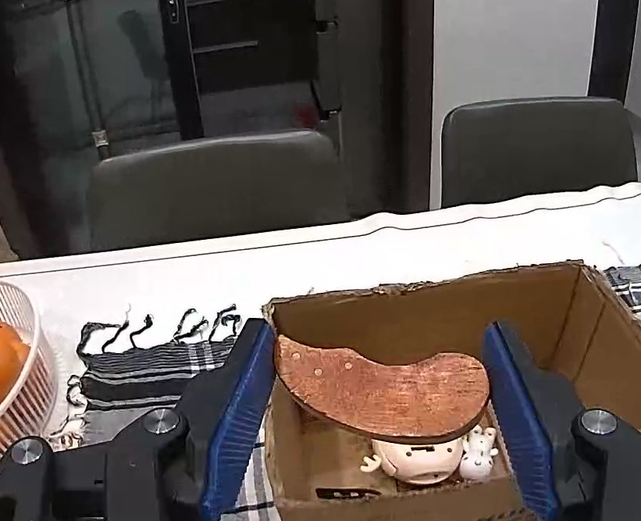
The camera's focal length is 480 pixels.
What's the z-distance of the spot at pixel 396,303 from the camera?
A: 1.0 feet B: 0.5 feet C: 2.2 feet
-> A
dist the spot at pixel 101,119 to the spot at pixel 503,83?
A: 4.4 feet B: 6.4 feet C: 9.4 feet
-> A
Say which is nearer to the lens: the spot at pixel 534,401 or the spot at pixel 413,20.
A: the spot at pixel 534,401 B: the spot at pixel 413,20
-> A
checking depth order, the spot at pixel 503,83 or the spot at pixel 240,190 nearer the camera?
A: the spot at pixel 240,190 B: the spot at pixel 503,83
-> A
Find the distance between the spot at pixel 101,119 and the camera.
A: 2.5 feet B: 4.7 feet C: 1.4 feet
-> B
